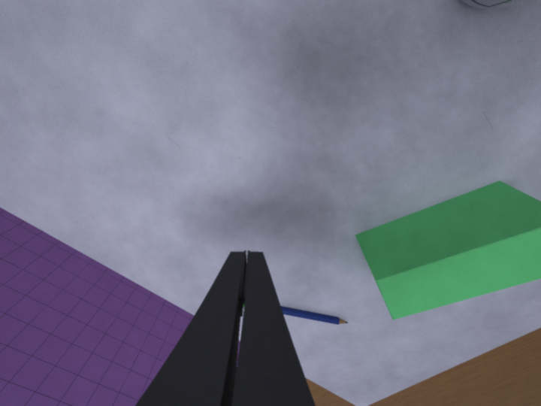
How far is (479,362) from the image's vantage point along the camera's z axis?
1739mm

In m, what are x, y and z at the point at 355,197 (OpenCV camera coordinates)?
(0.073, -0.005, 0.217)

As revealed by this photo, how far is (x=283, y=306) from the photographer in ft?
0.926

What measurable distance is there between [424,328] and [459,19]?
0.297 meters

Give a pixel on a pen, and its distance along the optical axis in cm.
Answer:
(312, 316), 27.8 cm

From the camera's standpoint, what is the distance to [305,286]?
0.267 metres

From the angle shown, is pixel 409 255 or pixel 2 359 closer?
pixel 409 255

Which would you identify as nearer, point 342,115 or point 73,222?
point 342,115

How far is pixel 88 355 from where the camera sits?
418mm

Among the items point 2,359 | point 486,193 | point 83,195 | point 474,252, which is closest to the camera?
point 474,252

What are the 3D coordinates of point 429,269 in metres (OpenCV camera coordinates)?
(0.110, 0.046, 0.175)

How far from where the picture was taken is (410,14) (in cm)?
15.7

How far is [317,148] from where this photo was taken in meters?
0.198

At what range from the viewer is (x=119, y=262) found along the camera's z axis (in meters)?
0.261

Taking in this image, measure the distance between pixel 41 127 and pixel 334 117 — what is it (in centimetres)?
22.8

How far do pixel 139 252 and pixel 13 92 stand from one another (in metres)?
0.159

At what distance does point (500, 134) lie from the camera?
0.618 feet

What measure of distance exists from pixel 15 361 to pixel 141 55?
0.464m

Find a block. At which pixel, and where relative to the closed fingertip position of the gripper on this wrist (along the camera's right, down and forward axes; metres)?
(456,249), offset (0.139, 0.000, 0.031)
